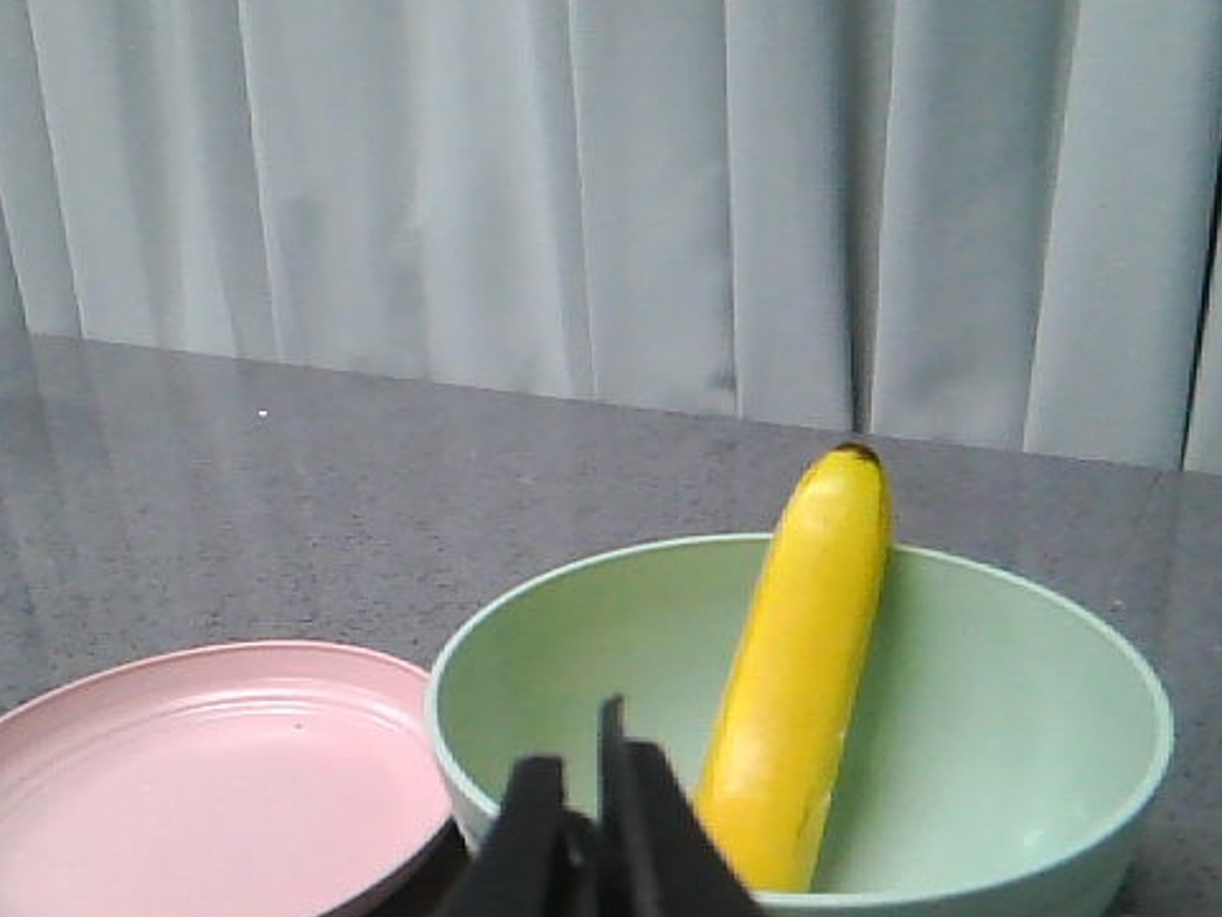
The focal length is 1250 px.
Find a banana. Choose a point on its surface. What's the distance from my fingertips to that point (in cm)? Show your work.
Where the fingertips would meet: pixel (601, 847), depth ~ 11.7 cm
Banana: pixel (806, 641), depth ~ 39.6 cm
Forward = object depth - fingertip depth = 39.6 - 11.7 = 27.9 cm
Right of the fingertips ~ 7.2 cm
Down from the fingertips ~ 1.1 cm
Total distance = sqrt(forward**2 + right**2 + down**2) = sqrt(27.9**2 + 7.2**2 + 1.1**2) = 28.8 cm
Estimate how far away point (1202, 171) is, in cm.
69.8
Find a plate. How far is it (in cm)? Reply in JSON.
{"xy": [179, 819], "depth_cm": 46.4}
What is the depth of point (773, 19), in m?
0.771
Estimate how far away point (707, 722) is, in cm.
44.1
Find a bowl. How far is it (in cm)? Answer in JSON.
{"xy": [1014, 735], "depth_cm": 39.5}
